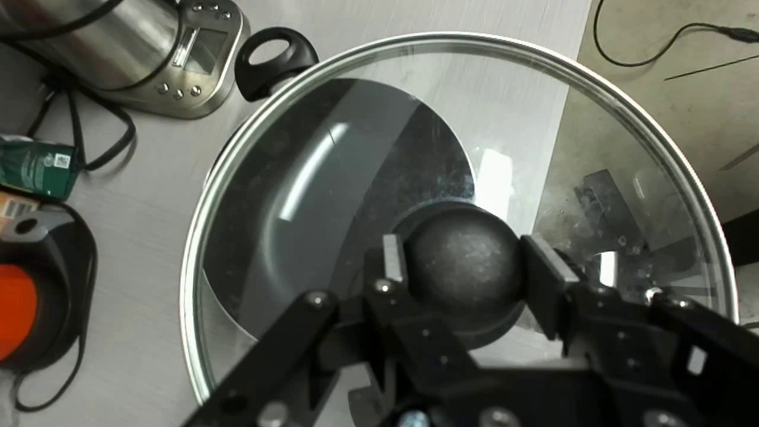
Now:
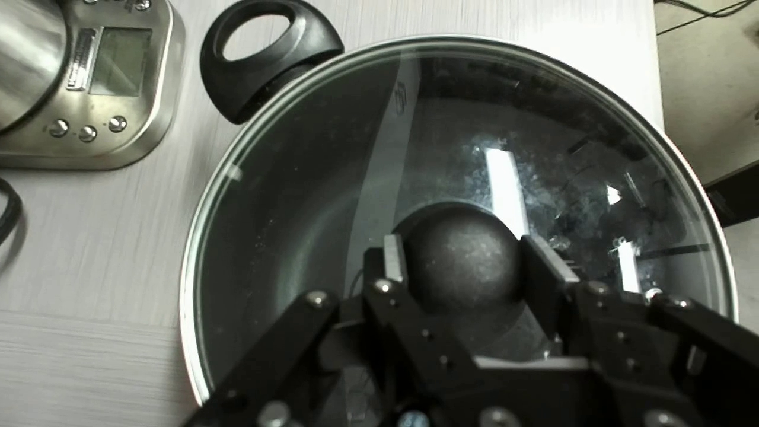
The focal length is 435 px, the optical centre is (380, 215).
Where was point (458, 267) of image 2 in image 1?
moved
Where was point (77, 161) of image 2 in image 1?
[170, 110]
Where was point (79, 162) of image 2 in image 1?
[171, 111]
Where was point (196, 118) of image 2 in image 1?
hidden
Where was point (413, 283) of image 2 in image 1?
moved
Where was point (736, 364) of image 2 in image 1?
on the gripper
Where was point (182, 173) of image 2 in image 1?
[229, 128]
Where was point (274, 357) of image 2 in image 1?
on the gripper
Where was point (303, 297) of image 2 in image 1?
on the gripper
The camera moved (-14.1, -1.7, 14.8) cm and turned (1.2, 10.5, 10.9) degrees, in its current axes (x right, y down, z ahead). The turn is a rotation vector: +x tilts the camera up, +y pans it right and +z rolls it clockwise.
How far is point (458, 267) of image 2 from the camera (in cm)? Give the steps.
Match in image 1: it moved, so can't triangulate
Depth by eye ≈ 16.2 cm
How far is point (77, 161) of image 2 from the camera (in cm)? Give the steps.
Match in image 1: (170, 110)
Lens distortion: small
Corrected for the turn = (170, 110) rotated by (-1.2, -10.5, -10.9) degrees = (44, 162)
Disparity in x = 44 - 77 = -33 px
Pixels from centre = 44 - 380 = -336 px
Depth = (focal length × move right - pixels from centre × move ahead) / disparity = (435 × (-14.1) - (-336) × 14.8) / (-33) = (-6133.5 - (-4972.8)) / (-33) = -1160.7 / (-33) = 35.2 cm
